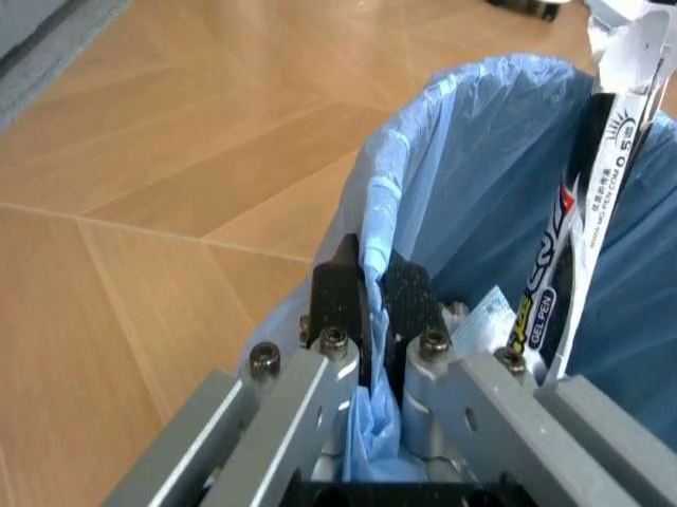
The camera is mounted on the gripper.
Q1. How far apart are the spot at pixel x=20, y=412 and the spot at pixel x=504, y=64 in real space, point to point?
A1. Approx. 0.560 m.

Q2. From the viewpoint of this shot, is the spot at pixel x=186, y=116 under 0.5 m away?
A2. No.

Q3. Where along the depth axis is the spot at pixel x=267, y=112, counting from the camera?
A3. Approx. 0.779 m.

Q4. For the spot at pixel x=133, y=127 and the spot at pixel x=486, y=236, whose distance to the camera is larger?
A4. The spot at pixel x=133, y=127.

Q5. Give me the range from the camera to the spot at pixel x=614, y=179.
A5. Approx. 0.154 m.

Q6. How much greater is the camera distance to the spot at pixel x=20, y=412 than to the spot at pixel x=504, y=64?
A6. Approx. 0.244 m.

Q7. How far from the spot at pixel x=133, y=127 is the spot at pixel x=186, y=116?
A7. Approx. 0.104 m.

Q8. how far apart the spot at pixel x=486, y=236 and the spot at pixel x=614, y=179
A8. Approx. 0.080 m.

